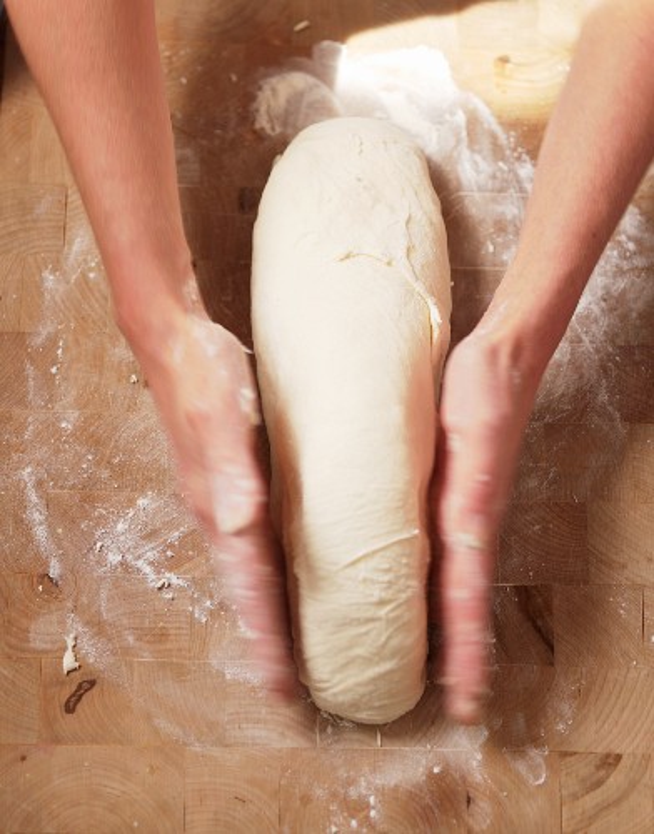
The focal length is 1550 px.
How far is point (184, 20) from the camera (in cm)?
88.4
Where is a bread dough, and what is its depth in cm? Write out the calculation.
Pixel: (352, 404)
Endpoints: (347, 119), (362, 719)
Size in pixels = sqrt((362 - 347)**2 + (719 - 119)**2) = 600 px
True size ~ 28.5 cm
Distance from the camera = focal length * true size / size in pixels = 1550 * 28.5 / 600 = 73.6 cm
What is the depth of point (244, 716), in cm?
78.1
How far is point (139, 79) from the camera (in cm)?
76.5
